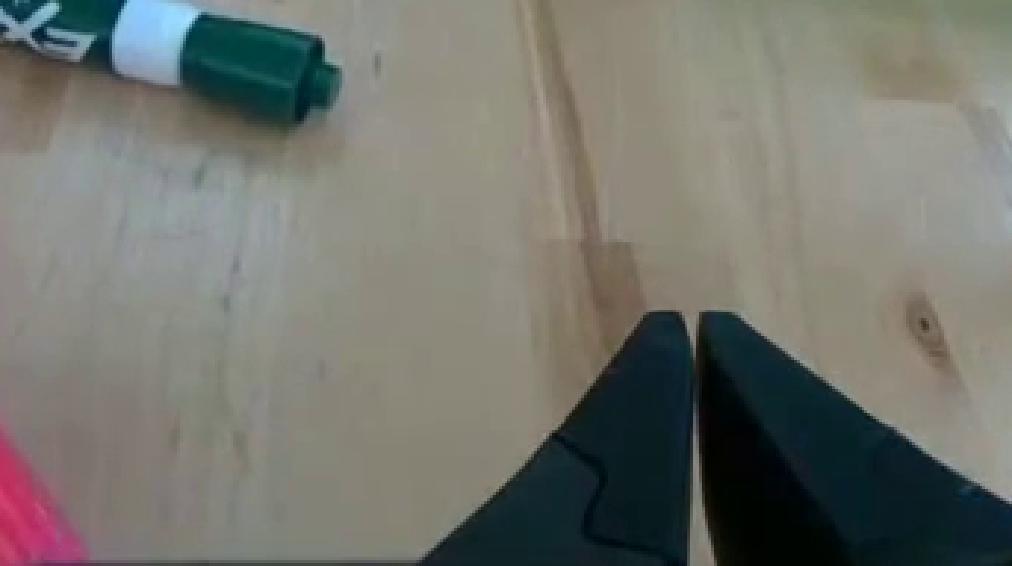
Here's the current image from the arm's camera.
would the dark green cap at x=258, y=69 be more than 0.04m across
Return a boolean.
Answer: false
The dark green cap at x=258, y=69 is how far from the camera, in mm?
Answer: approx. 182mm
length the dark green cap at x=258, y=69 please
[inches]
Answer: approx. 1.1in
